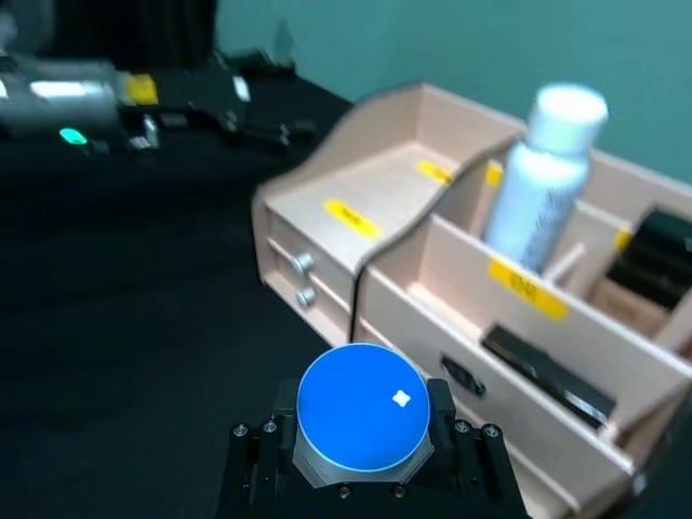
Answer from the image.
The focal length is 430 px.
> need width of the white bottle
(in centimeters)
4.3
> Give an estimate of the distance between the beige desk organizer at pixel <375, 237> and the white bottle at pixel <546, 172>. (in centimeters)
11.6
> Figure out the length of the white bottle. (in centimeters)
10.1
